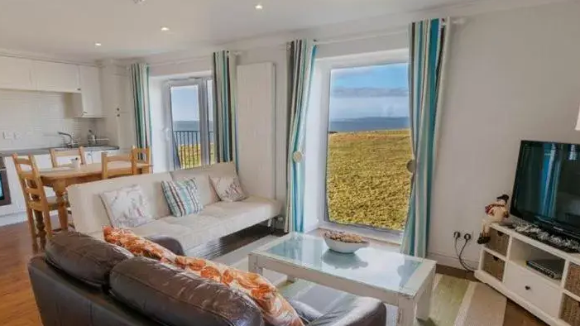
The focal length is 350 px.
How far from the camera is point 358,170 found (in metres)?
4.44

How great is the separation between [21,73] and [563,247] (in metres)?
6.18

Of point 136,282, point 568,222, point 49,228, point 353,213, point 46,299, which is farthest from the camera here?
point 353,213

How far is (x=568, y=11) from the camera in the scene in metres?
2.85

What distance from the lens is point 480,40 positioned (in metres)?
3.17

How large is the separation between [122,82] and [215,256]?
3.72 m

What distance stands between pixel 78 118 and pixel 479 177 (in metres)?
5.84

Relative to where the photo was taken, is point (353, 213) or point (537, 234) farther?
point (353, 213)

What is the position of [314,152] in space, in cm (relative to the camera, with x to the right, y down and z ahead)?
(28, -11, 434)

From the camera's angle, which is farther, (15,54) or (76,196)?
(15,54)

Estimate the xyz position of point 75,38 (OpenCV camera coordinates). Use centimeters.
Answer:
(-249, -143, 401)

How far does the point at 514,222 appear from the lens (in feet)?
9.88

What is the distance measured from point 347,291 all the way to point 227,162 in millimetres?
2646

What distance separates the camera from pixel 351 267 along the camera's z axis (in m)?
2.32

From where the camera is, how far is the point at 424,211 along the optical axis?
11.2 feet

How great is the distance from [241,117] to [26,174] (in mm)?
2430

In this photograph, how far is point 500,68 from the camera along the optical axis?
3.11 meters

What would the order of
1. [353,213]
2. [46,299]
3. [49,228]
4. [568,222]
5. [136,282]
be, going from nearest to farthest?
[136,282], [46,299], [568,222], [49,228], [353,213]

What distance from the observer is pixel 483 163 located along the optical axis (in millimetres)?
3223

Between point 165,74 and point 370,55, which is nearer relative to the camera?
point 370,55

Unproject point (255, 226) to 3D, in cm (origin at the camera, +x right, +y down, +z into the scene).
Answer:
(-47, 83, 451)

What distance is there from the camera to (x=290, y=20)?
3.55 meters

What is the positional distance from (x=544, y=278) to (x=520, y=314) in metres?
0.32
